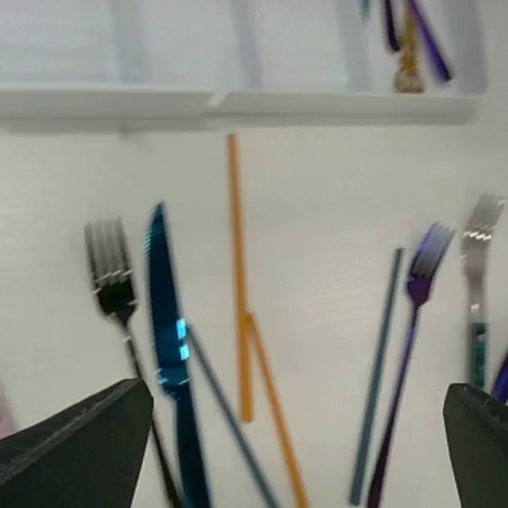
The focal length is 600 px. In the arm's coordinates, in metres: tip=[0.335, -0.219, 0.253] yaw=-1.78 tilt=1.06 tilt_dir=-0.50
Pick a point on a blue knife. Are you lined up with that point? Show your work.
Blue knife: pixel (177, 394)
Where the gripper would land if lowered straight down: (136, 389)
Offset right in the picture ≈ 0.025 m
Offset up in the picture ≈ -0.003 m
Picture right, in the arm's axes = (cos(yaw), sin(yaw)) = (cos(-1.78), sin(-1.78)) = (-0.208, -0.978)
Picture up, in the arm's axes = (-sin(yaw), cos(yaw)) = (0.978, -0.208)
Move = offset right × picture right + offset up × picture up = 0.025 × (-0.208, -0.978) + (-0.003) × (0.978, -0.208) = (-0.008, -0.024) m
Goal = tip + move = (0.335, -0.219) + (-0.008, -0.024) = (0.327, -0.243) m
Length of the move = √((-0.008)² + (-0.024)²) = 0.025 m
Lined up (within 0.02 m)? 0.025 ≥ 0.02, so no
